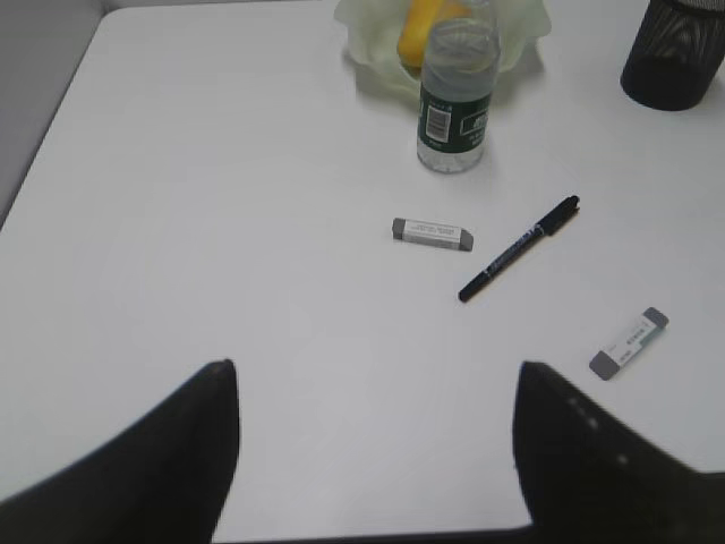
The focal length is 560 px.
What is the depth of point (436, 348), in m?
0.392
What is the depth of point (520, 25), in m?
0.577
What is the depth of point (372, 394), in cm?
37.2
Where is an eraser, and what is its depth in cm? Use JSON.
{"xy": [424, 232], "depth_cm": 44.4}
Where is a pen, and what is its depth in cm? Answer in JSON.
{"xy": [555, 220], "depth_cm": 44.8}
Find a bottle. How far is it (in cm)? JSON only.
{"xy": [461, 57], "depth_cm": 40.9}
